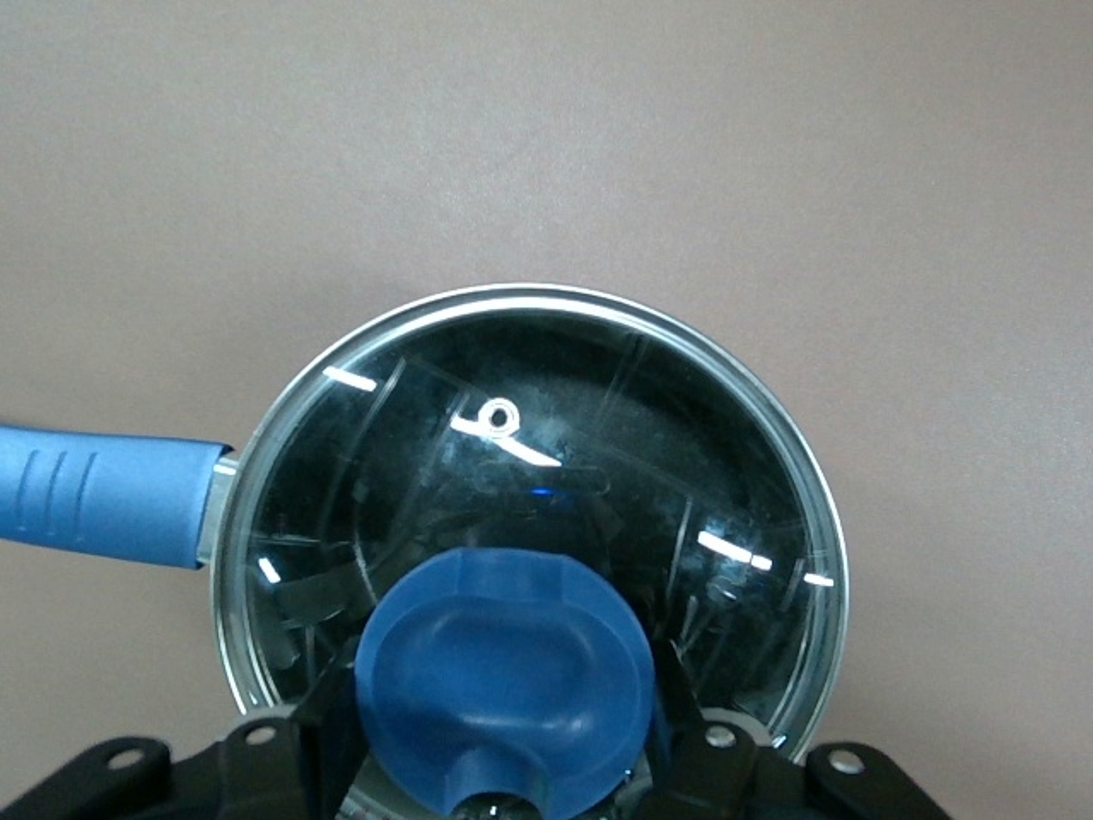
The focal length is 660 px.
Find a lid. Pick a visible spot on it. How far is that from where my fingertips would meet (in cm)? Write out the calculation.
Where the fingertips would meet: at (510, 667), depth ≈ 16.4 cm
Lid: at (525, 417), depth ≈ 17.1 cm
Ahead = object depth - fingertip depth = 17.1 - 16.4 = 0.7 cm
Right of the fingertips ≈ 0.3 cm
Down from the fingertips ≈ -6.2 cm
Total distance = √(ahead² + right² + down²) = √(0.7² + 0.3² + (-6.2)²) = 6.2 cm
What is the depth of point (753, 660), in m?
0.176
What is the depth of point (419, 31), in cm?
24.9
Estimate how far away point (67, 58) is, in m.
0.253
